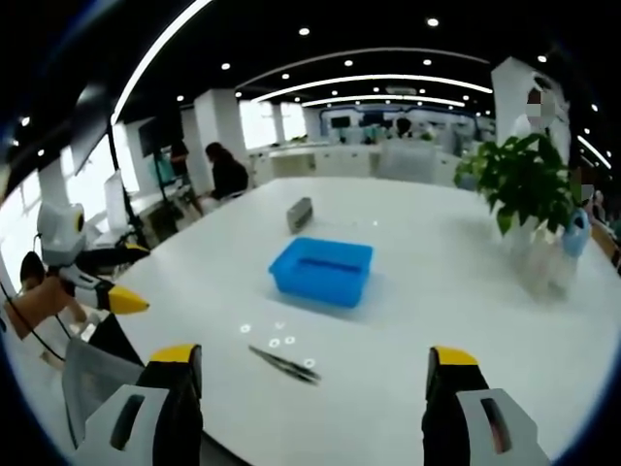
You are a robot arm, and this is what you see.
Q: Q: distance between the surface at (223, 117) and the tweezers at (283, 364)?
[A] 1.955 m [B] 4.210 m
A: B
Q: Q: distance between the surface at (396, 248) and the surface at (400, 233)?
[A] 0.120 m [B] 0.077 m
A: B
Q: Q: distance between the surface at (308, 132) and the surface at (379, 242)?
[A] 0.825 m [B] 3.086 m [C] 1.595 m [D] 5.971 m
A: D
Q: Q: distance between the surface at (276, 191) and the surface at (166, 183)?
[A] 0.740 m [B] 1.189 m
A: B
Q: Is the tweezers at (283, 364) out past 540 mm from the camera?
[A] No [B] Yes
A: A
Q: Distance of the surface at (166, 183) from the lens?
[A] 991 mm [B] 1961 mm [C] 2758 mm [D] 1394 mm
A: D
